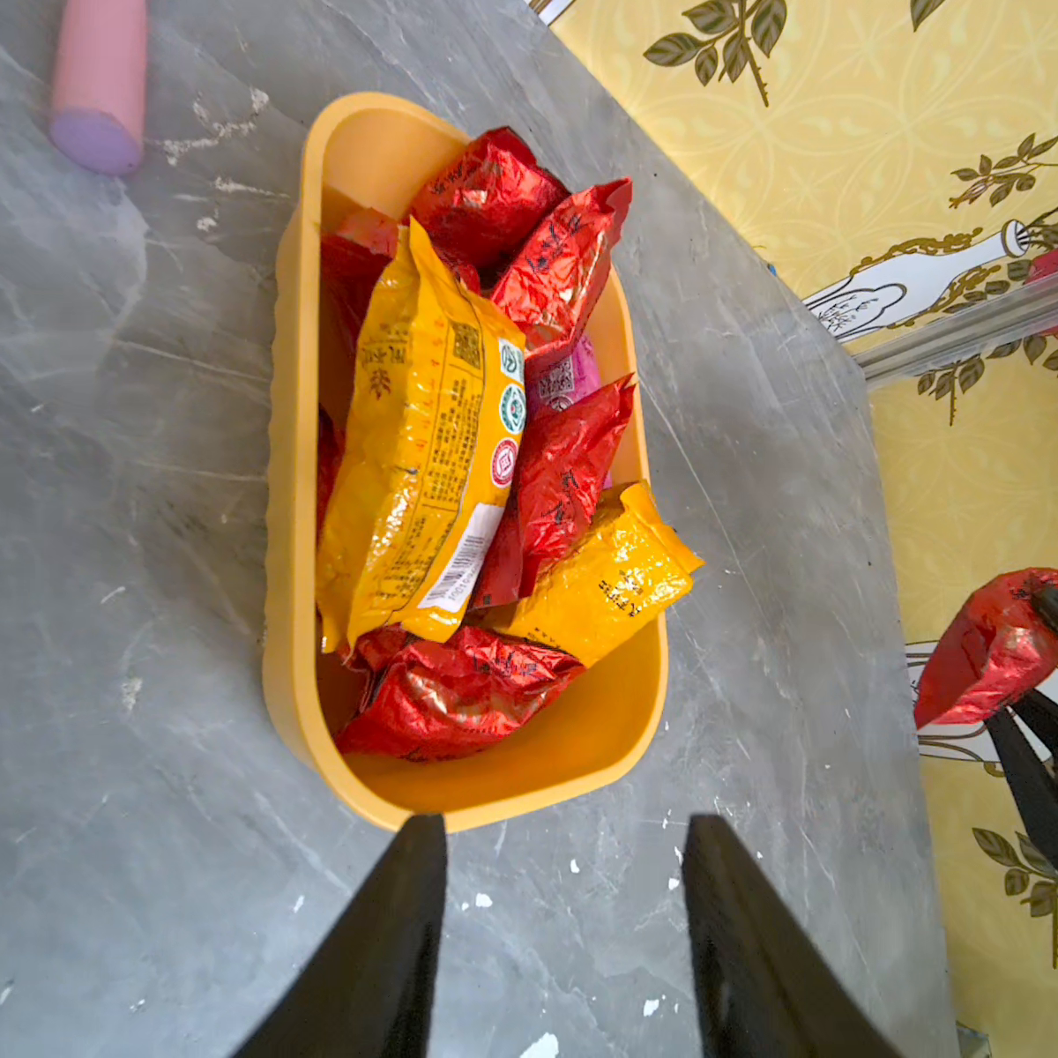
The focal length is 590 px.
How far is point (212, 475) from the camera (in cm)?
21.2
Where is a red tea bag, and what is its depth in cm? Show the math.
Location: (548, 288)
Edge pixels: (522, 245), (604, 282)
Apparent size = √((604 − 522)² + (282 − 245)²) = 90 px
Physical size ≈ 3.6 cm
Distance = focal length × physical size ÷ apparent size = 590 × 3.6 ÷ 90 = 23.6 cm
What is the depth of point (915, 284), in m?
0.72
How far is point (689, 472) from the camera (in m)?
0.44
